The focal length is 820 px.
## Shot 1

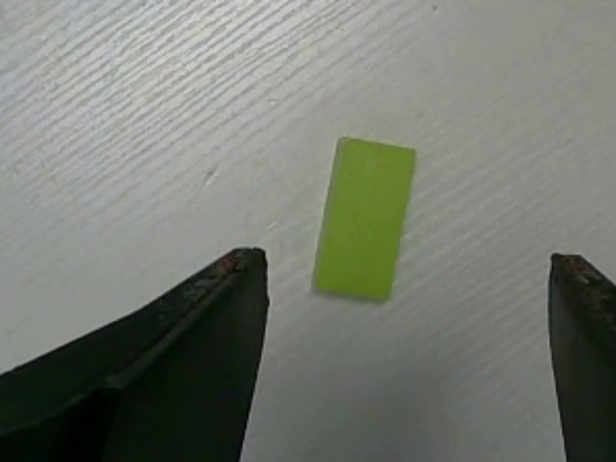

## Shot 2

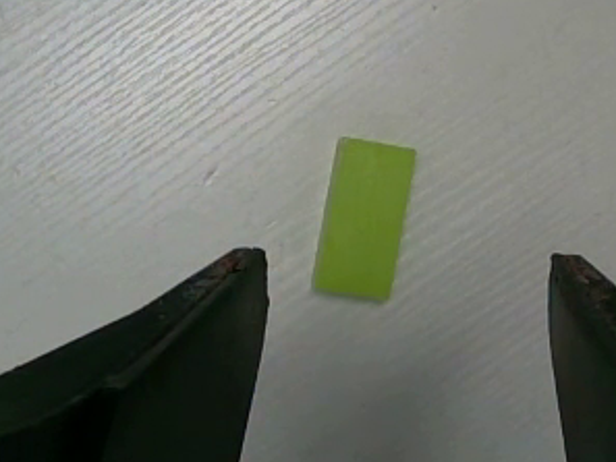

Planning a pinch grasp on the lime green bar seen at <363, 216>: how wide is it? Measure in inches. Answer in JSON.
{"estimate_in": 1.0}
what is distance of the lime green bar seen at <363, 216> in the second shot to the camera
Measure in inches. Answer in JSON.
{"estimate_in": 10.3}
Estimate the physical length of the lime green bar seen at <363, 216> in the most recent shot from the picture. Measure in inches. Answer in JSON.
{"estimate_in": 2.0}
